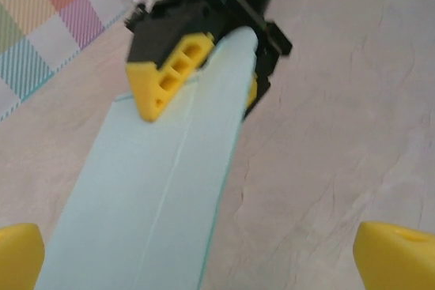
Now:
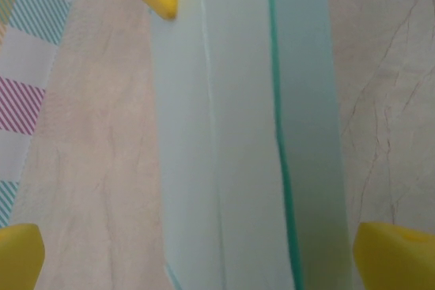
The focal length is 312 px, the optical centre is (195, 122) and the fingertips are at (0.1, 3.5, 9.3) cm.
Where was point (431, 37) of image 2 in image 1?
[329, 217]
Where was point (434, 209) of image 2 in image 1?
out of view
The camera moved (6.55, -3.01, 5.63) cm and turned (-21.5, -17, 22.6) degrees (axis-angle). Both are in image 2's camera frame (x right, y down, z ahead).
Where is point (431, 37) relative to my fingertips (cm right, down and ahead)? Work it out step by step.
In image 1: (329, 217)
Lens distortion: small
Corrected for the turn = (329, 217) rotated by (21.5, 17, -22.6) degrees = (464, 15)
Disparity in x = 464 − 431 = 33 px
Pixels from centre = 464 − 195 = 269 px
Depth = (focal length × move right − pixels from centre × move ahead) / disparity = (312 × 6.55 − 269 × 5.63) / 33 = (2043.6 − 1514.47) / 33 = 529.13 / 33 = 16.0 cm
Right of the camera ≈ 12.3 cm
Down from the camera ≈ -4.5 cm
Offset = (right, down, depth) − fingertips = (12.3, -4.5, 16.0) − (0.1, 3.5, 9.3) = (12.2, -8.0, 6.7) cm
Is that point where the fingertips would close? no
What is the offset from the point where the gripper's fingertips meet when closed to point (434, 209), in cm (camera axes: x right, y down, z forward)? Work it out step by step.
In image 1: out of view, so can't triangulate
Depth by eye ≈ 14.5 cm
Right of the camera ≈ 11.3 cm
Down from the camera ≈ 4.1 cm
Offset = (right, down, depth) − fingertips = (11.3, 4.1, 14.5) − (0.1, 3.5, 9.3) = (11.2, 0.6, 5.2) cm
Is that point where the fingertips would close? no
